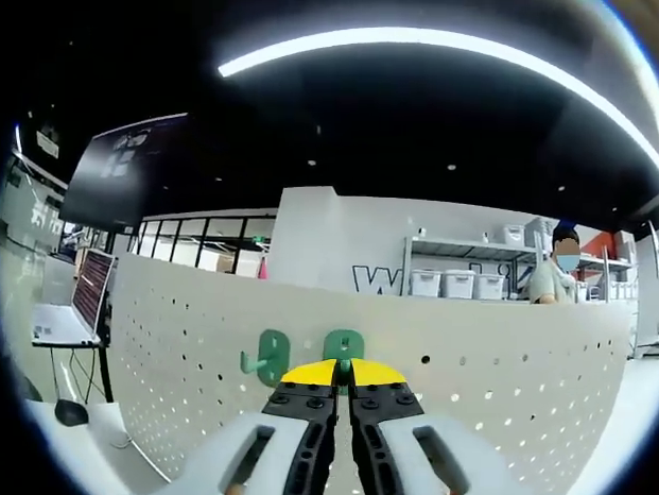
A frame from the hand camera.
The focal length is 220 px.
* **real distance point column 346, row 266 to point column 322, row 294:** 2.6 meters.
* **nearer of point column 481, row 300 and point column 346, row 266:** Point column 481, row 300.
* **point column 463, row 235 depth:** 2.5 meters.
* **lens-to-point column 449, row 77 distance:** 1.2 meters.
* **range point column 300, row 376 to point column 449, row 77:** 2.1 meters.
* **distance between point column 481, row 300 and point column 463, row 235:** 1.0 meters.
